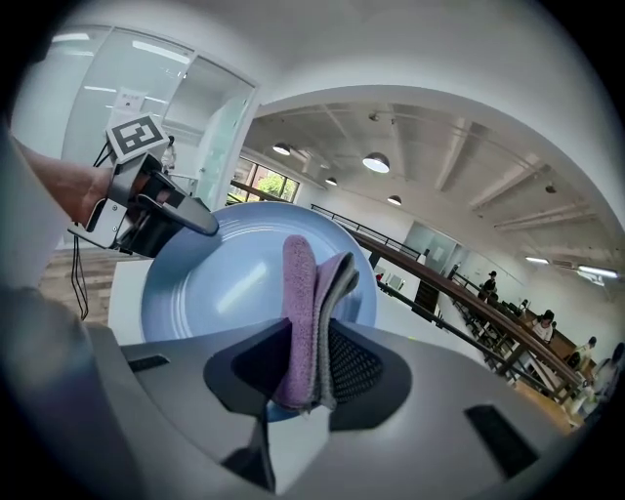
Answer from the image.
Query: What's the depth of the point at <219, 176> in this frame? [m] Just the number.
Result: 1.79
Query: Could you estimate how far the point at <242, 303> is from the camera? [m] Just the number.
Result: 0.16
Query: Camera distance of the point at <263, 266>? [m] Just the number.
Result: 0.20
